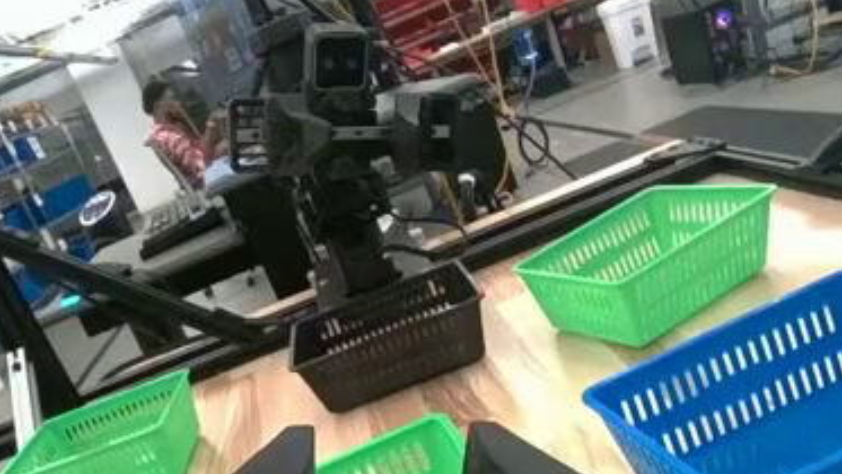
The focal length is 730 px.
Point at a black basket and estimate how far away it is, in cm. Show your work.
Position in the image: (375, 346)
Endpoints: (302, 375), (478, 304)
Size in pixels = √((478 - 302)² + (375 - 304)²) = 190 px
Physical size ≈ 14.2 cm
Distance = focal length · physical size / size in pixels = 730 · 14.2 / 190 = 54.6 cm
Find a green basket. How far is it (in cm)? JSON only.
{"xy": [671, 262], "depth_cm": 47.6}
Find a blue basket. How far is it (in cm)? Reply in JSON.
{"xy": [834, 416], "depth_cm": 34.7}
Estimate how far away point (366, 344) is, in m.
0.554
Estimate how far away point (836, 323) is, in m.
0.361
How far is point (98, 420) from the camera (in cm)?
69.3
